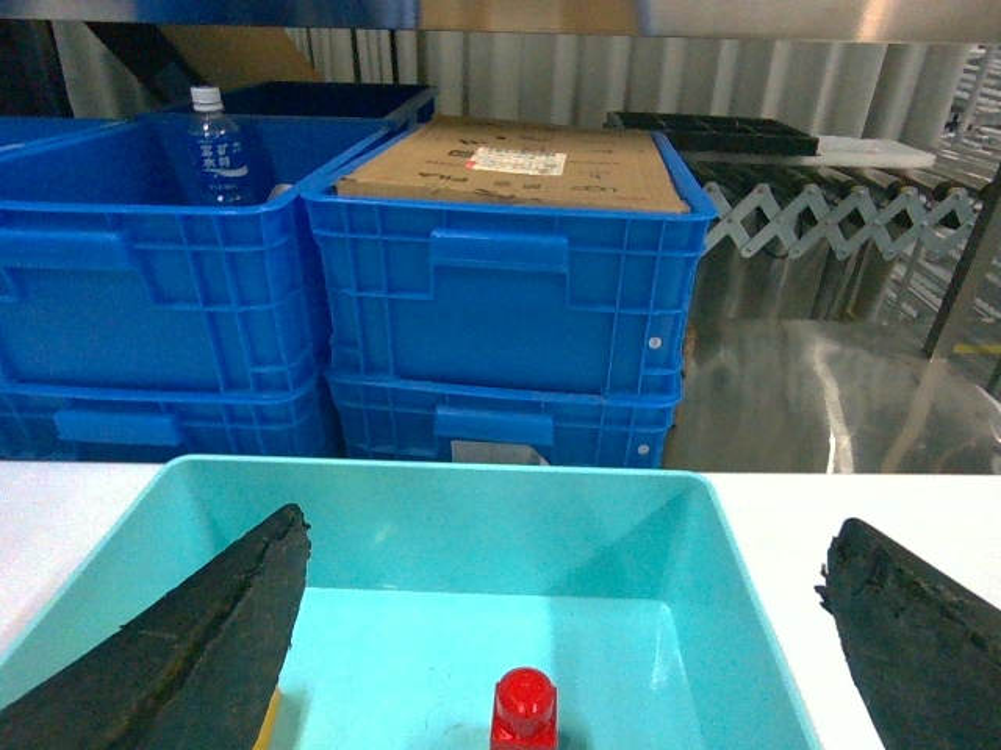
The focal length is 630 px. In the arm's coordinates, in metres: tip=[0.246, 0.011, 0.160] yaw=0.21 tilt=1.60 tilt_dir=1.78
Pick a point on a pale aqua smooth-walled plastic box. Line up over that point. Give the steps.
Pale aqua smooth-walled plastic box: pixel (471, 517)
Going straight down, the gripper lands: below the image
Error right in the image ~ -0.034 m
Error up in the image ~ 0.216 m
Image right, in the arm's axes = (cos(yaw), sin(yaw)) = (cos(0.21), sin(0.21)) = (0.978, 0.208)
Image up, in the arm's axes = (-sin(yaw), cos(yaw)) = (-0.208, 0.978)
Move = error right * image right + error up * image up = -0.034 * (0.978, 0.208) + 0.216 * (-0.208, 0.978) = (-0.078, 0.204) m
New position = tip + move = (0.246, 0.011) + (-0.078, 0.204) = (0.168, 0.215) m
Distance to move = sqrt((-0.078)**2 + 0.204**2) = 0.218 m
Lined up before the move (within 0.02 m)? 0.218 >= 0.02, so no
